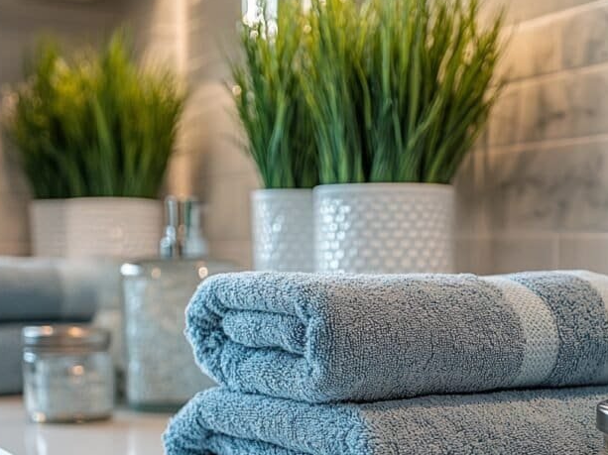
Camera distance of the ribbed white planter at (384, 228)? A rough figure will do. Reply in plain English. 115 cm or so.
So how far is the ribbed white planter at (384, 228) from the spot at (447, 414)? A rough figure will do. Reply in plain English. Straight line: 34 cm.
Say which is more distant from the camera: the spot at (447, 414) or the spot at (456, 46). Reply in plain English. The spot at (456, 46) is further.
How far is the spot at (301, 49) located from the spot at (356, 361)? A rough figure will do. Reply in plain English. Around 47 cm, point to point.
